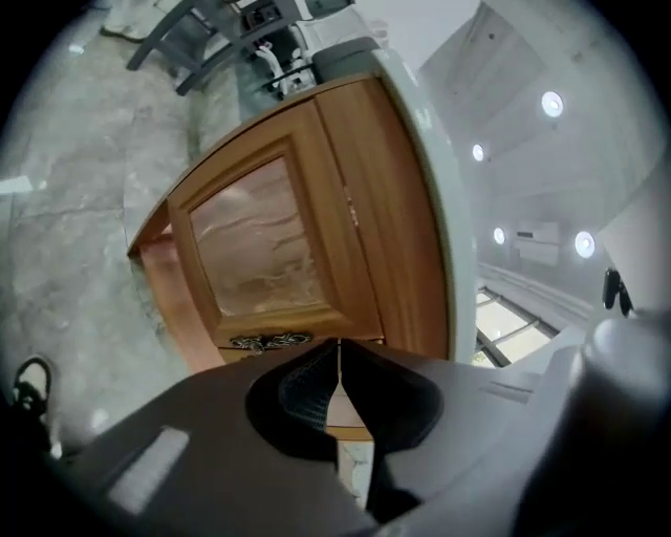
Looking through the camera, the spot at pixel x=271, y=186 is about 14.9 cm away.
A string stretched from the spot at pixel x=277, y=194 to the spot at pixel x=316, y=224 would measure 5.2 cm.
Along the camera's viewing axis, the spot at pixel x=238, y=174 is 14.9 cm out.
The z-distance from the camera to the spot at pixel x=277, y=194 is 14.9 cm.
The picture puts the spot at pixel x=316, y=224 at a depth of 15.5 cm.
